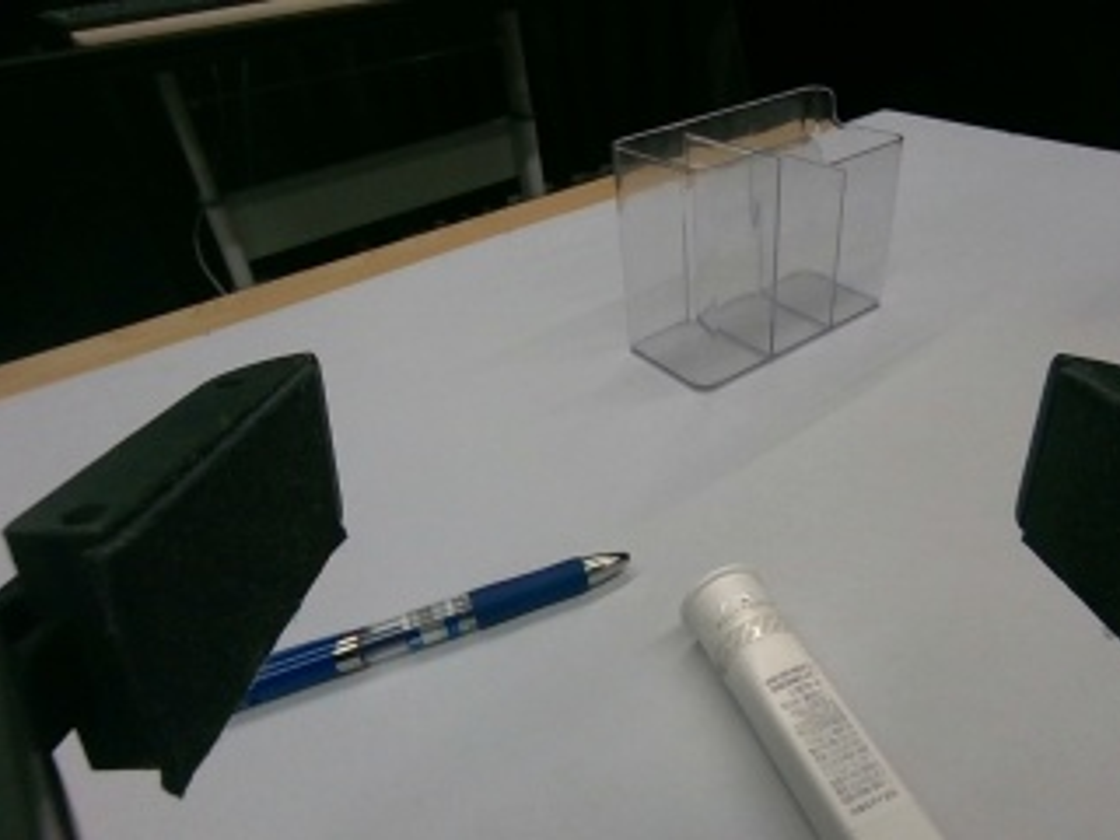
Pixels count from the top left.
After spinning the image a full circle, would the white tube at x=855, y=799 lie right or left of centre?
right
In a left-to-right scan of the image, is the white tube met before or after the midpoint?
after
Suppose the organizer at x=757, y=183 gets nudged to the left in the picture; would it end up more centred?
yes
